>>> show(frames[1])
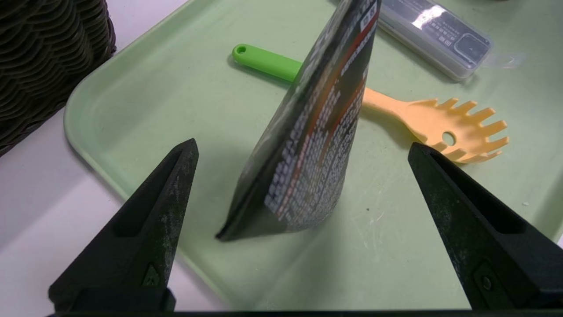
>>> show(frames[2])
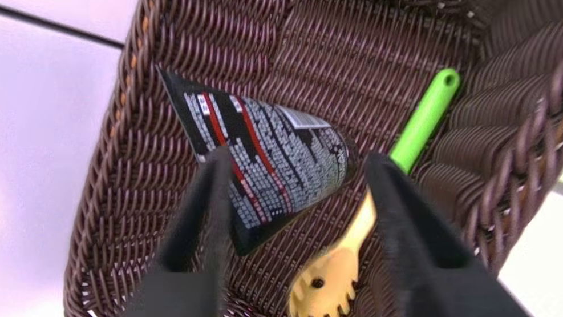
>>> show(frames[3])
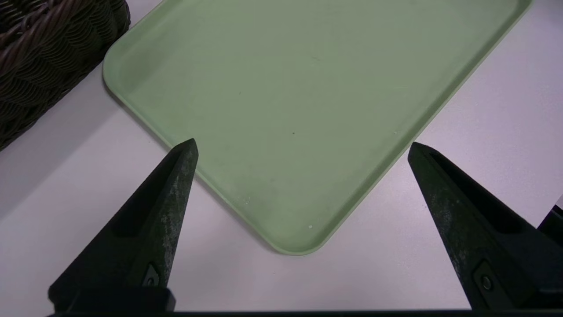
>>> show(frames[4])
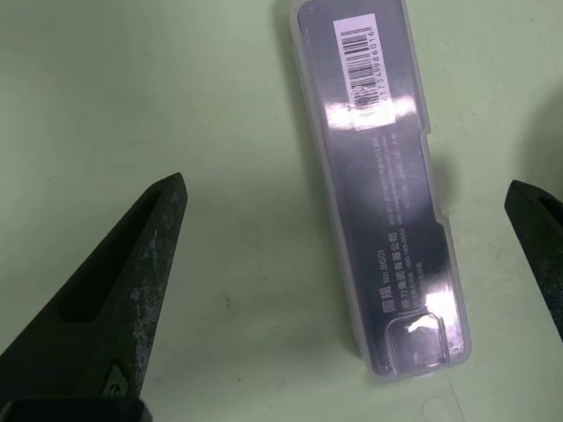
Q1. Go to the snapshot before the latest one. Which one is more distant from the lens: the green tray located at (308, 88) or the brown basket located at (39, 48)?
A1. the green tray

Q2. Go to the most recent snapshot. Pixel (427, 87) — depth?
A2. 14.4 cm

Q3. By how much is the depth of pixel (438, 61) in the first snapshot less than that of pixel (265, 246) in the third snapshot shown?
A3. 6.3 cm

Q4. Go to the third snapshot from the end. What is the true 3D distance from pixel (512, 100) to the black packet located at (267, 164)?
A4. 9.9 cm

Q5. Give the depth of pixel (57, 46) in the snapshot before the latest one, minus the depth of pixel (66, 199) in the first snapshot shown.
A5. 4.6 cm

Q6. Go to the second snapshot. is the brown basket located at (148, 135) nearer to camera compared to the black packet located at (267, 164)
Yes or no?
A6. no

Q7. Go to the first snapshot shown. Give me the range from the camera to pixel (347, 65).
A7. 7.1 cm

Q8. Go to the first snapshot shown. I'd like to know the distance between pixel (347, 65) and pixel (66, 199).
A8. 17.7 cm

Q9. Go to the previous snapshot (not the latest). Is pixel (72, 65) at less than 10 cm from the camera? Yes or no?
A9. no

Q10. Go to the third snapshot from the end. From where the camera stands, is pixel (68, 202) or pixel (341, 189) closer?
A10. pixel (68, 202)

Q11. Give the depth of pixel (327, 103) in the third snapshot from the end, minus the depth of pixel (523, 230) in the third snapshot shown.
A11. 17.5 cm

